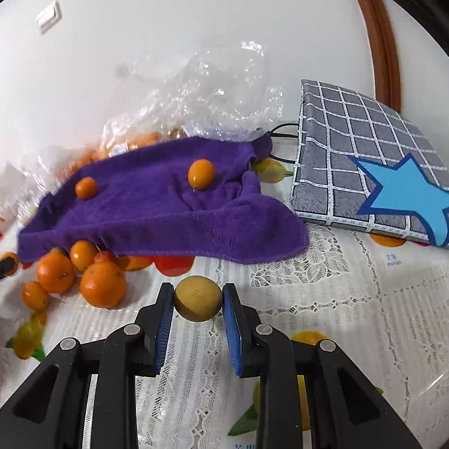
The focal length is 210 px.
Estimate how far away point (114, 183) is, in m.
0.341
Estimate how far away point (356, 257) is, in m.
0.134
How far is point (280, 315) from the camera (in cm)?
12.5
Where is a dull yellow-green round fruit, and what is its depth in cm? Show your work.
Position in the image: (198, 298)
Opposite edges: (198, 275), (198, 321)
Size in the image = 321 - 275 = 46 px
Physical size: about 2.5 cm
Depth = focal length * physical size / size in the image = 210 * 2.5 / 46 = 11.4 cm
